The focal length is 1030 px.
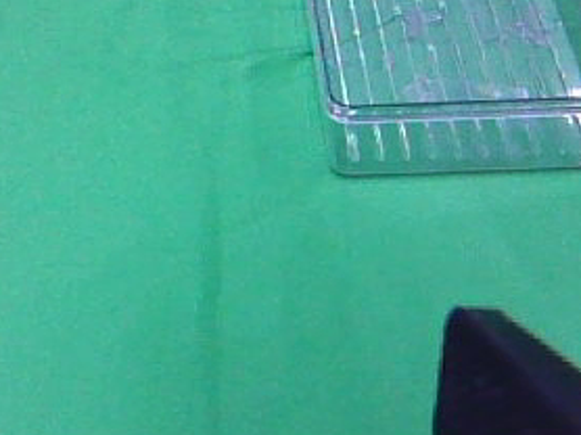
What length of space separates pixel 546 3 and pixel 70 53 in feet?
0.759

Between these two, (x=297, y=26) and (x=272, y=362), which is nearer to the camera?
(x=272, y=362)

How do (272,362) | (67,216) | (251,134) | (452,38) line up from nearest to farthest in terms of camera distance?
(272,362), (67,216), (251,134), (452,38)

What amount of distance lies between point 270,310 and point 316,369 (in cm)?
2.9

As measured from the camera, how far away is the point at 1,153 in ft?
1.455

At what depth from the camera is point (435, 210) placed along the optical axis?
0.440m

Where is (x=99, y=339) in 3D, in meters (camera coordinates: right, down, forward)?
(-0.073, 0.047, 0.395)

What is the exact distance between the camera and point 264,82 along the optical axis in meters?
0.476

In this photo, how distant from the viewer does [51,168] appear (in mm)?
441

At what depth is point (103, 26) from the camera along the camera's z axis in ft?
1.616

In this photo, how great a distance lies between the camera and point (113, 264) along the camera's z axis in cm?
41.5

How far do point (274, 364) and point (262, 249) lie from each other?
0.166ft

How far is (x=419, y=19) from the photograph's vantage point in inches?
19.84

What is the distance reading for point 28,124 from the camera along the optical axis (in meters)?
0.455

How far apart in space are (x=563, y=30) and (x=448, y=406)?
1.343 feet

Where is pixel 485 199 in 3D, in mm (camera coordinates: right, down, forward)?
(80, -8, 444)

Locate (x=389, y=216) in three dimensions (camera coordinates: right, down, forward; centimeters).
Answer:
(4.0, -0.1, 43.6)

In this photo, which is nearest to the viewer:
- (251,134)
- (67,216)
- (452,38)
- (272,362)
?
(272,362)

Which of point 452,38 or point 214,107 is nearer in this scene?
point 214,107

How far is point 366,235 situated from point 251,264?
4.9 centimetres

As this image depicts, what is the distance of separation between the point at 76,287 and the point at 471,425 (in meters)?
0.310

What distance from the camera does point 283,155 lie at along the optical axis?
45.1 centimetres
